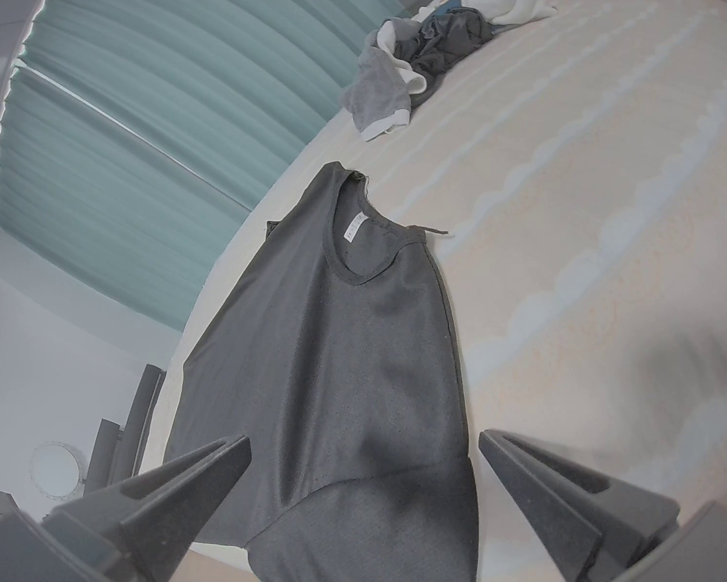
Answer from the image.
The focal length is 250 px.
which is nearer, pixel (x=525, y=157) or pixel (x=145, y=190)
Should be pixel (x=525, y=157).

the camera and pixel (x=490, y=504) more than 3 centimeters apart?
Yes.

Which one is closer up, pixel (x=450, y=100) or pixel (x=429, y=386)?
Looks like pixel (x=429, y=386).

At what distance from the camera does pixel (x=456, y=489) appear?
I'd estimate 7.8 centimeters.

